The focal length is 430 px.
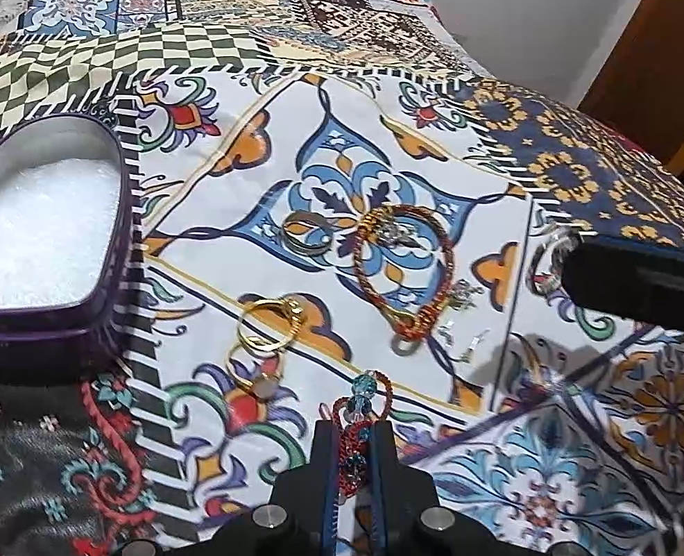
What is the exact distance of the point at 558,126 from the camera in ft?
0.793

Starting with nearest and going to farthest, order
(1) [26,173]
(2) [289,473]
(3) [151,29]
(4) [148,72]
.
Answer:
(2) [289,473]
(1) [26,173]
(4) [148,72]
(3) [151,29]

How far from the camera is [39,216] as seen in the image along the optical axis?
0.119 meters

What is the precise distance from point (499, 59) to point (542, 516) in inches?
81.87

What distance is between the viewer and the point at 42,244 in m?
0.113

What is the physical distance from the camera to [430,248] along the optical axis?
0.608 feet

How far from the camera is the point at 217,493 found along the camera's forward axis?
100mm

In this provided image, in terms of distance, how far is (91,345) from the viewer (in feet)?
0.346

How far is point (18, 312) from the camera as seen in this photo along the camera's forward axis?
86mm

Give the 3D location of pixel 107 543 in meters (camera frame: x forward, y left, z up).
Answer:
(0.080, 0.060, -0.064)

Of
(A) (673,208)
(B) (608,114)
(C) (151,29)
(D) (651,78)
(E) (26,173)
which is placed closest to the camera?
(E) (26,173)

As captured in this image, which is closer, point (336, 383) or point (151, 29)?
point (336, 383)

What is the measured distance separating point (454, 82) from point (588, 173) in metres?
0.113

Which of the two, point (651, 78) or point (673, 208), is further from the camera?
point (651, 78)

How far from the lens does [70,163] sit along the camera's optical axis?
0.448 feet

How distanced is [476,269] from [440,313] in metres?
0.032

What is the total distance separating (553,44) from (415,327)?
2183 millimetres

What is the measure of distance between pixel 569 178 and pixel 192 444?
0.229 metres

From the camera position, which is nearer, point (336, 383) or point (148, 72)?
point (336, 383)

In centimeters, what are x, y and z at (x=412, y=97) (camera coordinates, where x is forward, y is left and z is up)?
(24.1, -4.1, 11.1)

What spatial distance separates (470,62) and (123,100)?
57.4 cm

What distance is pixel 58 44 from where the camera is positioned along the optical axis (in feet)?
0.726

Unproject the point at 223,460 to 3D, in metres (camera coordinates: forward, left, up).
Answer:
(0.107, 0.033, -0.050)
